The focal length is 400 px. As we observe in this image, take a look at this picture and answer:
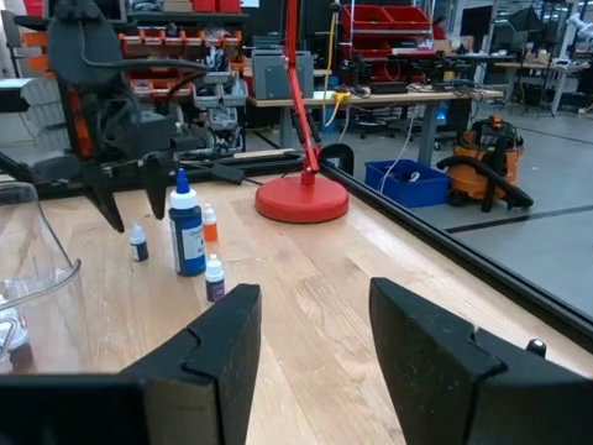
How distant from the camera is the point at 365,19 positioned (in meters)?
3.611

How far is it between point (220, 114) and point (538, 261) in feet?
6.610

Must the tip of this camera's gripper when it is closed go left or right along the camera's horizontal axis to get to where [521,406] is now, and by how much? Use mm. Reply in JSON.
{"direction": "right", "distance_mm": 24}

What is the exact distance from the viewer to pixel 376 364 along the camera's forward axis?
0.335 meters

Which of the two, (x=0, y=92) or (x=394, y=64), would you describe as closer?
(x=394, y=64)

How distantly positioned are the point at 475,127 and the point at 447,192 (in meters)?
0.496

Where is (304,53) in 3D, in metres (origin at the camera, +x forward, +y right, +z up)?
(2.368, 0.045, 1.005)

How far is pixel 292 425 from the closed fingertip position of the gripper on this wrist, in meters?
0.209

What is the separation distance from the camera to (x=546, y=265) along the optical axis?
7.439 feet

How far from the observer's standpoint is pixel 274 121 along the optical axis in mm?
2919

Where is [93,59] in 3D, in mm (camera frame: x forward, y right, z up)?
(345, -182, 146)

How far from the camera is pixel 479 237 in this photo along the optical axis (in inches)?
100.89

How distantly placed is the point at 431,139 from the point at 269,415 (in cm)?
317.1

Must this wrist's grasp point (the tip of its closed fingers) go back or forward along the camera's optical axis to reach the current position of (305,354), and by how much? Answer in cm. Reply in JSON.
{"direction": "forward", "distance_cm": 23.5}

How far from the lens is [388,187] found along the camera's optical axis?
2946 mm

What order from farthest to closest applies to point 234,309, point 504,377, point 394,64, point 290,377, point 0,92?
point 0,92 > point 394,64 > point 290,377 > point 234,309 > point 504,377

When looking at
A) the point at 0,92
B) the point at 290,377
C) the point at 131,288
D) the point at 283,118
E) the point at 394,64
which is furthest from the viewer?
the point at 0,92

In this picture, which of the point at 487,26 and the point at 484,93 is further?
the point at 487,26

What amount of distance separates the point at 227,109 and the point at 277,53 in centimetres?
43.3

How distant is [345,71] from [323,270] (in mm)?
2736

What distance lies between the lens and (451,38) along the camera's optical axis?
459.8 cm

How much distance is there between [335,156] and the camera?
856 millimetres

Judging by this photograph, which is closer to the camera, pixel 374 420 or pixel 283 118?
pixel 374 420

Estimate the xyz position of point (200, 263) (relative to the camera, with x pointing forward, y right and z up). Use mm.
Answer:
(451, -110, -47)

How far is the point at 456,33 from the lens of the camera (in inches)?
180.99

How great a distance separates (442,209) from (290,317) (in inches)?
110.68

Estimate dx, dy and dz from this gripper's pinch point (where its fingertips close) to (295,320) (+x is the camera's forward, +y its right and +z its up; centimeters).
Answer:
(27.4, -0.6, -7.6)
